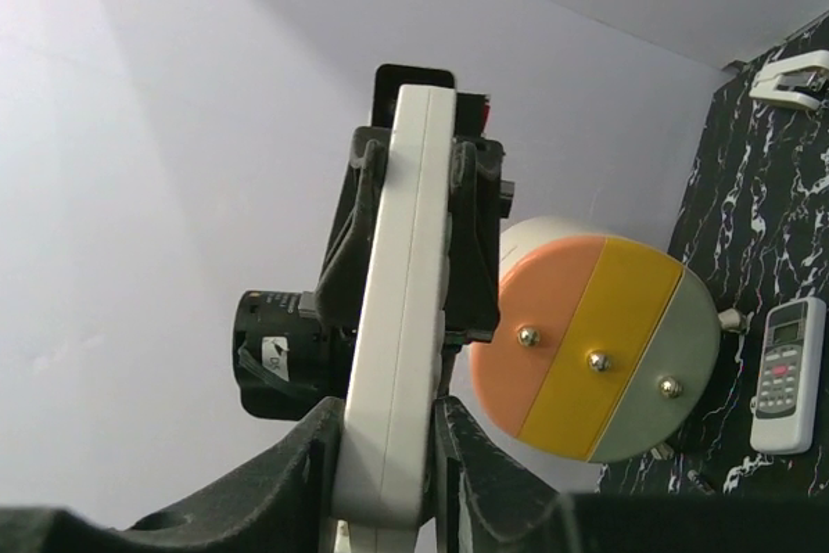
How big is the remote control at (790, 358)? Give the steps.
True span ≈ 13.3 cm
Endpoints: (779, 453), (797, 300)
Span in pixels = √((797 − 779)² + (453 − 300)²) = 154 px
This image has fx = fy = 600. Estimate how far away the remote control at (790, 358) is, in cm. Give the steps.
Depth = focal length × true span / span in pixels = 600 × 13.3 / 154 = 51.8 cm
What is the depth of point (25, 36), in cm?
72.8
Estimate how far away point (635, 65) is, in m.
0.82
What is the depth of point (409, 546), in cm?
12.8
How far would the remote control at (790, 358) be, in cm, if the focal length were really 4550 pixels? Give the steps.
Depth = focal length × true span / span in pixels = 4550 × 13.3 / 154 = 393.0 cm
